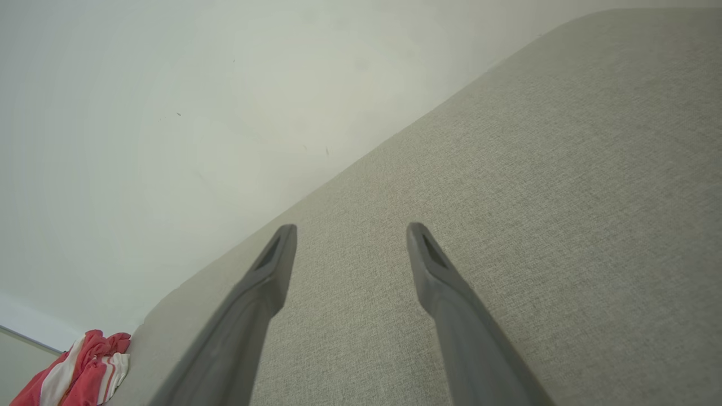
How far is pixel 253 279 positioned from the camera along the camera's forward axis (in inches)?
3.25

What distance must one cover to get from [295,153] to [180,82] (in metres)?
0.26

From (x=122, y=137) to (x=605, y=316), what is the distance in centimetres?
82.4

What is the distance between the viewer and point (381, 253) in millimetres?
252

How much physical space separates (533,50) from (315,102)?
385 mm

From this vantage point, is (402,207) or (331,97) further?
(331,97)

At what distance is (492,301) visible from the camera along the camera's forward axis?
171mm

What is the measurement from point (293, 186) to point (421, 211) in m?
0.48

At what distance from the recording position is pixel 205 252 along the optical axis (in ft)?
2.53

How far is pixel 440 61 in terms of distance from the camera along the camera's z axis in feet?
1.74

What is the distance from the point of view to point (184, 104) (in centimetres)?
55.3

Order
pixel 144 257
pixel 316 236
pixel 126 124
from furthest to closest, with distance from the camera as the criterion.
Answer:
pixel 144 257 → pixel 126 124 → pixel 316 236

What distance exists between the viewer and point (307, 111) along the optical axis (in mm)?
572

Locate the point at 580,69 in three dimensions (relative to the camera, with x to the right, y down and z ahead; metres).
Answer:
(0.214, -0.154, 0.263)

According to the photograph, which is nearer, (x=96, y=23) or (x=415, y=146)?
(x=415, y=146)

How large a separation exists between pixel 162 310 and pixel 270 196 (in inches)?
12.90

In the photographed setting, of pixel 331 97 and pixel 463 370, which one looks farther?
pixel 331 97

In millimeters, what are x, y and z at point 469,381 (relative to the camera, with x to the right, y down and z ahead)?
(24, 35, 61)

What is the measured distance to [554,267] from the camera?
162 mm

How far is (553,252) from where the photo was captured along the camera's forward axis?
0.17 m

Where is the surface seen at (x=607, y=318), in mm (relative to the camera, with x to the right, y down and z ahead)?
(123, 47, 134)

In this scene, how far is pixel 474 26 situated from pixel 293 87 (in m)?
0.36

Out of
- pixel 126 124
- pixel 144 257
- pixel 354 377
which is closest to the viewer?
pixel 354 377
